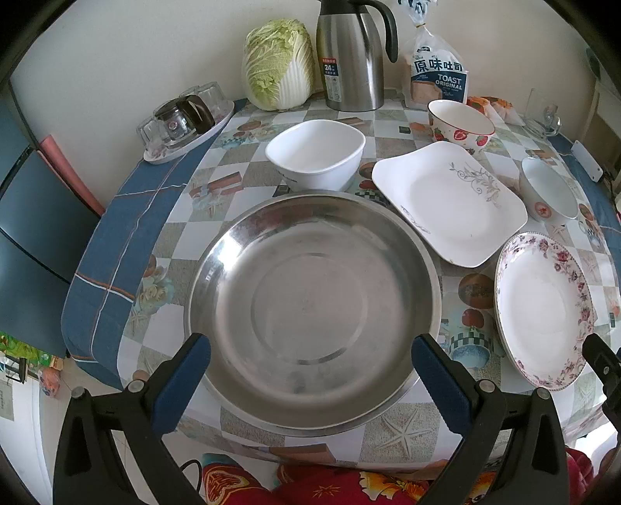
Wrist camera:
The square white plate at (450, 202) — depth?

Depth: 248mm.

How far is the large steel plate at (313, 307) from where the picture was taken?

Somewhere near 224mm.

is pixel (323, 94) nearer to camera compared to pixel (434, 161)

no

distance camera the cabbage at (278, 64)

Close to 315mm.

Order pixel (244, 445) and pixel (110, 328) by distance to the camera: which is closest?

It's pixel (244, 445).

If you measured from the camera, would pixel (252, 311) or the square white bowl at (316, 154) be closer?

It's pixel (252, 311).

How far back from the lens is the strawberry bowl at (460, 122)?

288mm.

